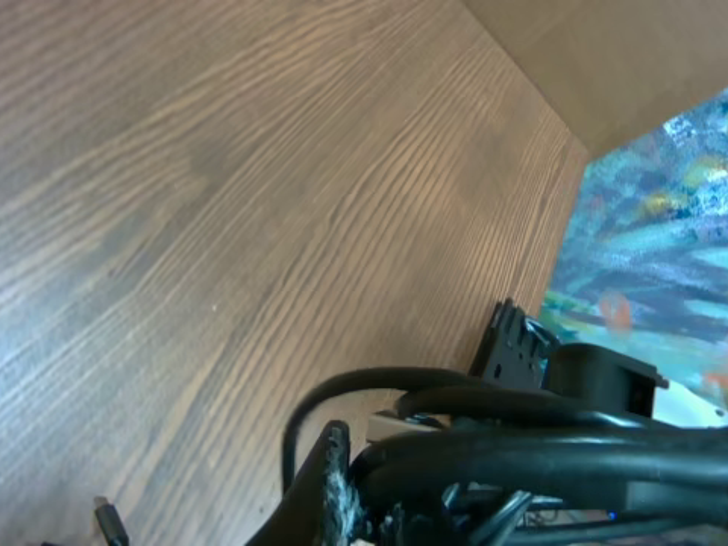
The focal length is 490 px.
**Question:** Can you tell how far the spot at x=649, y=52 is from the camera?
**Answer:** around 659 millimeters

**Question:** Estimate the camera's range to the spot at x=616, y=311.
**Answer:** around 1003 millimeters

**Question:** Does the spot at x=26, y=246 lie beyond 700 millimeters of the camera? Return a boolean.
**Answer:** false

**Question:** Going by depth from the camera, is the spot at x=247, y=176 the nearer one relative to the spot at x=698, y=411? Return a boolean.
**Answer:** false

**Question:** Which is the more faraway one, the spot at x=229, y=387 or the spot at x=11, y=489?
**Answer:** the spot at x=229, y=387

